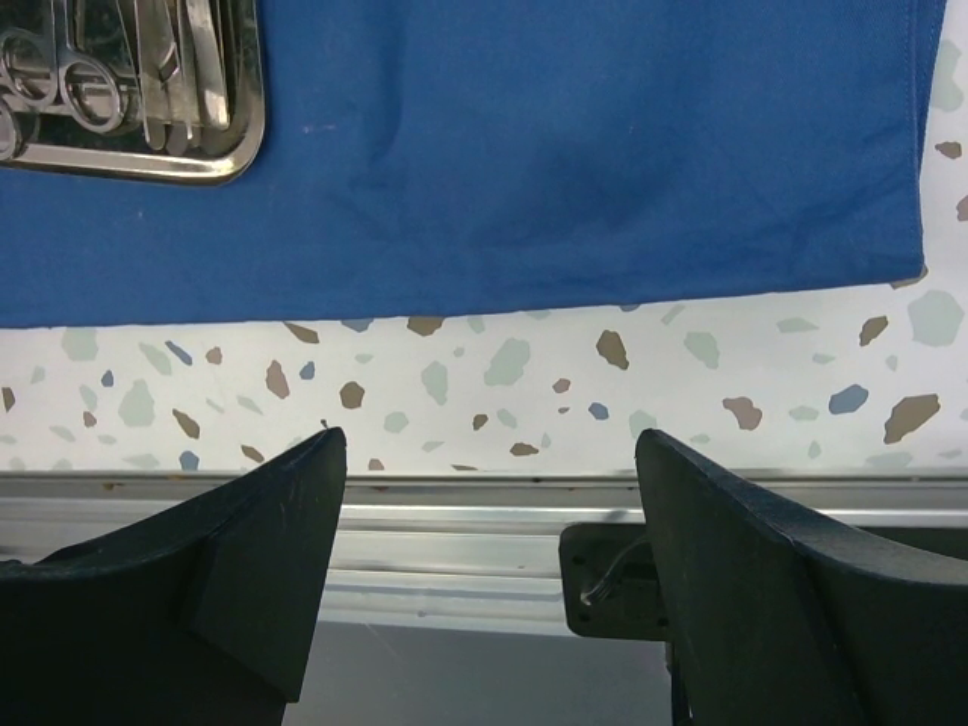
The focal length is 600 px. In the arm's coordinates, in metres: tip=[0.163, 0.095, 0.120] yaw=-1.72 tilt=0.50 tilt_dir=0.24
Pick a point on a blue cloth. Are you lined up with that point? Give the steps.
Blue cloth: at (495, 155)
Going straight down, the gripper lands at: (543, 316)
Error right in the image ≈ -0.019 m
Error up in the image ≈ 0.062 m
Image right, in the arm's axes = (cos(yaw), sin(yaw)) = (cos(-1.72), sin(-1.72)) = (-0.149, -0.989)
Image up, in the arm's axes = (-sin(yaw), cos(yaw)) = (0.989, -0.149)
Move = error right × image right + error up × image up = -0.019 × (-0.149, -0.989) + 0.062 × (0.989, -0.149) = (0.064, 0.010) m
Target = tip + move = (0.163, 0.095) + (0.064, 0.010) = (0.227, 0.105) m
Length of the move = √(0.064² + 0.010²) = 0.065 m
Lined up (within 0.02 m)? 0.065 ≥ 0.02, so no
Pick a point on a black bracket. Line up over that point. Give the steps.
Black bracket: at (610, 578)
Going straight down, the gripper lands at: (543, 316)
Error right in the image ≈ 0.037 m
Error up in the image ≈ -0.139 m
Image right, in the arm's axes = (cos(yaw), sin(yaw)) = (cos(-1.72), sin(-1.72)) = (-0.149, -0.989)
Image up, in the arm's axes = (-sin(yaw), cos(yaw)) = (0.989, -0.149)
Move = error right × image right + error up × image up = 0.037 × (-0.149, -0.989) + (-0.139) × (0.989, -0.149) = (-0.143, -0.016) m
Target = tip + move = (0.163, 0.095) + (-0.143, -0.016) = (0.020, 0.079) m
Length of the move = √((-0.143)² + (-0.016)²) = 0.144 m
Already lined up (within 0.02 m)? 0.144 ≥ 0.02, so no
